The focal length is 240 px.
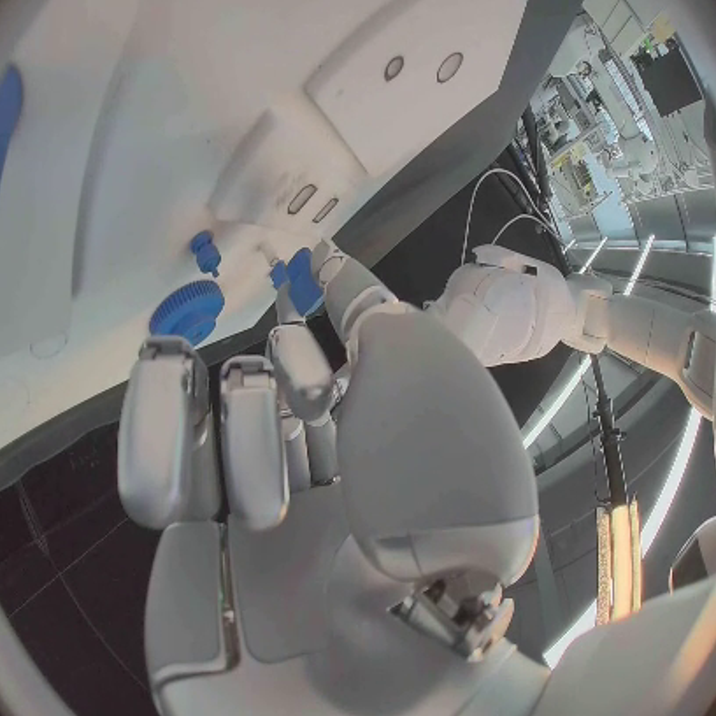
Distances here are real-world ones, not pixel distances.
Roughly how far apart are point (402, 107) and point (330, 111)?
0.194ft

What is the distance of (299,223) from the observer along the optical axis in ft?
0.541

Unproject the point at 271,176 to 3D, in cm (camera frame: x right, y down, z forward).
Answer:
(-4.5, -7.6, 10.4)

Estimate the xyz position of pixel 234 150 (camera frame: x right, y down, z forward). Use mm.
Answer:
(-55, -73, 79)

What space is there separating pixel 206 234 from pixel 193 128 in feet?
0.194

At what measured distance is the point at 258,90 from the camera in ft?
0.204

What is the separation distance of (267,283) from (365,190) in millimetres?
129

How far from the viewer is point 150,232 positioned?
0.076 m

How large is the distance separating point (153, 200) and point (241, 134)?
0.044 meters

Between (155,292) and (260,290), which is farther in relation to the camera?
(260,290)

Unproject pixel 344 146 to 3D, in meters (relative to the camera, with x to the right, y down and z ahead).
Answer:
(-0.008, -0.107, 0.125)

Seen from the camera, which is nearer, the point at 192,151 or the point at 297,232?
the point at 192,151

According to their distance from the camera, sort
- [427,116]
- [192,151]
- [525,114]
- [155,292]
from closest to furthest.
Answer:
[192,151], [155,292], [427,116], [525,114]

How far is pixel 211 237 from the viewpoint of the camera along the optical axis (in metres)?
0.113

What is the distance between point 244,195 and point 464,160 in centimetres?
36.4

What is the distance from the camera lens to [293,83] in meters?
0.069

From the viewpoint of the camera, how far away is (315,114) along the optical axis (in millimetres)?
91

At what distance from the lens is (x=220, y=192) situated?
3.59 inches

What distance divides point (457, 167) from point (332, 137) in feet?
1.015

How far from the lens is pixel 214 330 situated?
0.230 meters

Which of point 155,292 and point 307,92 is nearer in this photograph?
point 307,92

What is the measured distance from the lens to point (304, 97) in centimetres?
7.9

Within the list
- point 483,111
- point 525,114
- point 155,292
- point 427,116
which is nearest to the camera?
point 155,292
